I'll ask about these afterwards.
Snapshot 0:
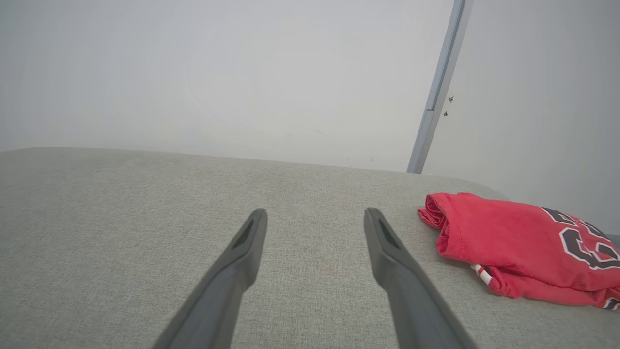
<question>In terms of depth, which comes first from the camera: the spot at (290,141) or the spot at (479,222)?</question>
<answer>the spot at (479,222)</answer>
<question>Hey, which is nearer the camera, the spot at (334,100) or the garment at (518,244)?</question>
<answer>the garment at (518,244)</answer>
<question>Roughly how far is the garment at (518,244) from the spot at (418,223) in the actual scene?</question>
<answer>10.2 cm</answer>
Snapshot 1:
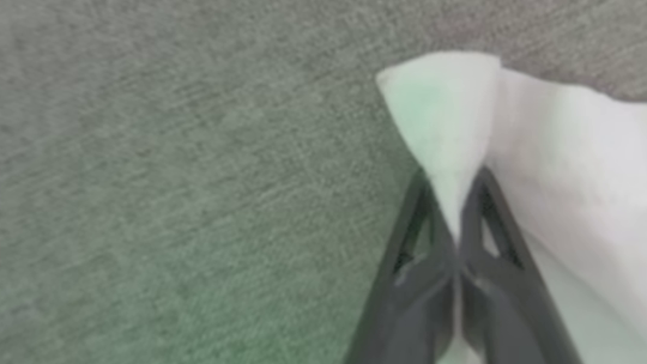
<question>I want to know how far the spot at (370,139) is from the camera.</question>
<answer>10.0 cm</answer>
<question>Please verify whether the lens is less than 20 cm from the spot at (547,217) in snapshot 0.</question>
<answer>no</answer>
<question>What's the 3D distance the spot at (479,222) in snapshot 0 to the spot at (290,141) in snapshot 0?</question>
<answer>47.2 cm</answer>
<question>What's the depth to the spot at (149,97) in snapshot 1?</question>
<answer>10.7 cm</answer>
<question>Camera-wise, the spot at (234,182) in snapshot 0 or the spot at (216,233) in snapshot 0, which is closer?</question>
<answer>the spot at (216,233) in snapshot 0</answer>
